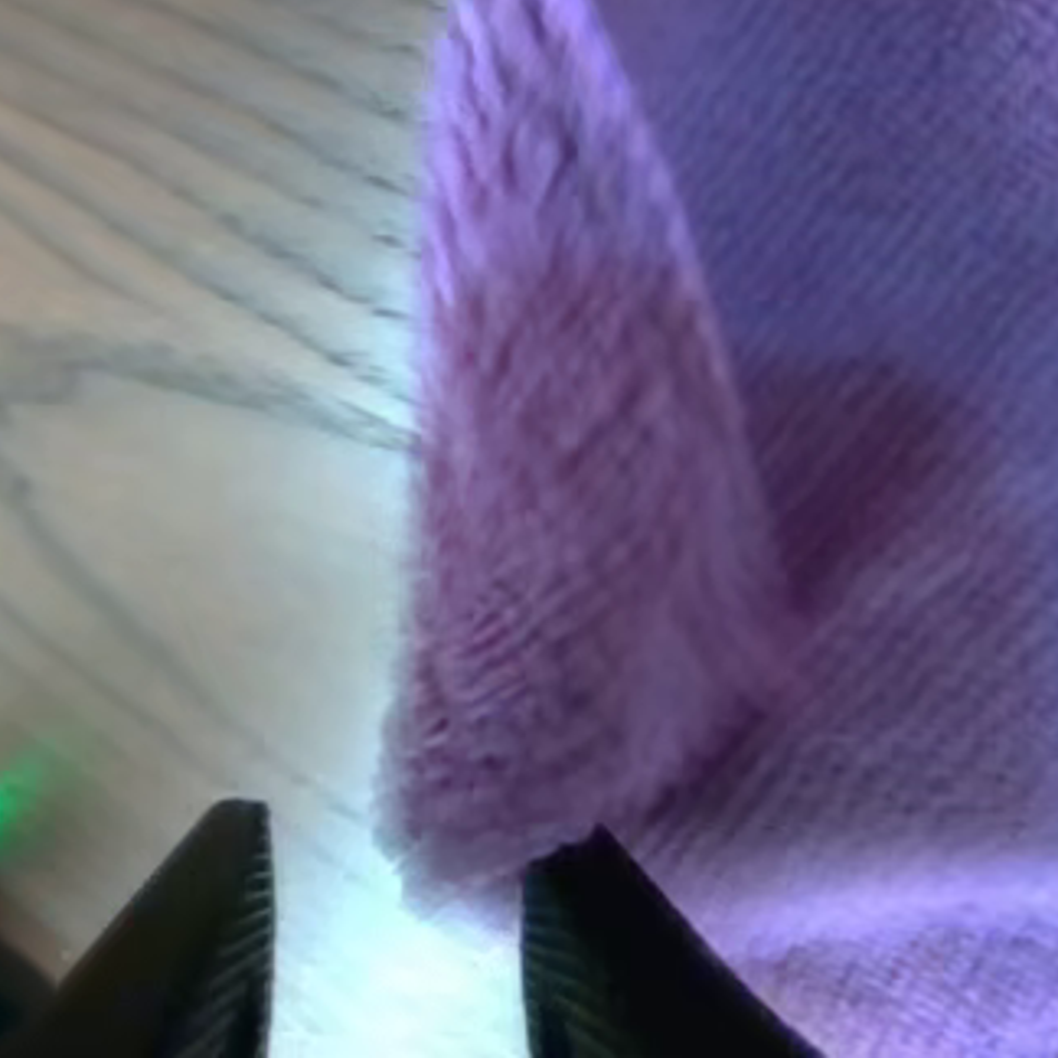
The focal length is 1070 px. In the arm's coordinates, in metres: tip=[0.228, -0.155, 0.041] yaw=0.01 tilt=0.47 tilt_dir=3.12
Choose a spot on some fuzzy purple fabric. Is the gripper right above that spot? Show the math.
Fuzzy purple fabric: pixel (915, 595)
Spot straight below the gripper: (561, 575)
Error right in the image ≈ 0.040 m
Error up in the image ≈ 0.011 m
Image right, in the arm's axes = (cos(yaw), sin(yaw)) = (cos(0.01), sin(0.01)) = (1.000, 0.010)
Image up, in the arm's axes = (-sin(yaw), cos(yaw)) = (-0.010, 1.000)
Move = error right * image right + error up * image up = 0.040 * (1.000, 0.010) + 0.011 * (-0.010, 1.000) = (0.040, 0.011) m
New position = tip + move = (0.228, -0.155) + (0.040, 0.011) = (0.268, -0.144) m
Length of the move = sqrt(0.040^2 + 0.011^2) = 0.041 m
Lined up (within 0.02 m)? 0.041 >= 0.02, so no
